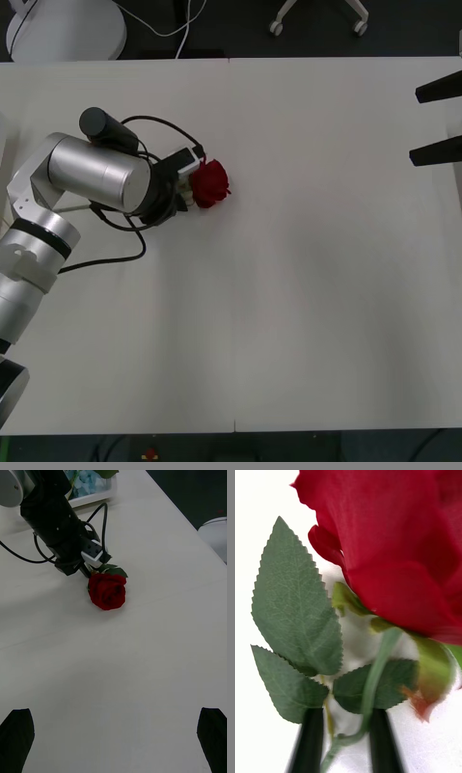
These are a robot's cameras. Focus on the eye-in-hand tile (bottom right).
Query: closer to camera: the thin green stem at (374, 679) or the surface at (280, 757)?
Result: thin green stem at (374, 679)
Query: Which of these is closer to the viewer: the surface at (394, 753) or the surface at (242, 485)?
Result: surface at (394, 753)
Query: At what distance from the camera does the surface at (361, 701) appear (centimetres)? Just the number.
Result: 10
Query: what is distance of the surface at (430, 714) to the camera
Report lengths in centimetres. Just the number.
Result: 11
